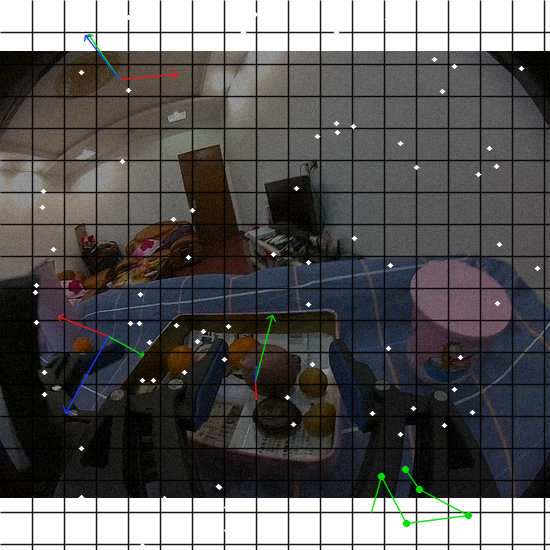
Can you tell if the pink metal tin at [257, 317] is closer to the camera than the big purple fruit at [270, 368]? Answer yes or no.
no
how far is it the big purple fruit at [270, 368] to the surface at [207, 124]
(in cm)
480.6cm
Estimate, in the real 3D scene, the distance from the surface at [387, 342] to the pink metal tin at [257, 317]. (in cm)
14.8cm
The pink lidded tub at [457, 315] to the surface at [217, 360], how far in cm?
16.2cm
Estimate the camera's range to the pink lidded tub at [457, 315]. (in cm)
11.1cm
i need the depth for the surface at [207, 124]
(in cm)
321.5cm
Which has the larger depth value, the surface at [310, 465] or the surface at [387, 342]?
the surface at [387, 342]
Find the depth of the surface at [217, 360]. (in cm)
9.8cm
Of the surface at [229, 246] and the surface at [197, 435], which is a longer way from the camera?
the surface at [229, 246]
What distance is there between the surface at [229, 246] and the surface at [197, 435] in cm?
384.8cm
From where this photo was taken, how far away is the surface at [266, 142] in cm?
190.3cm
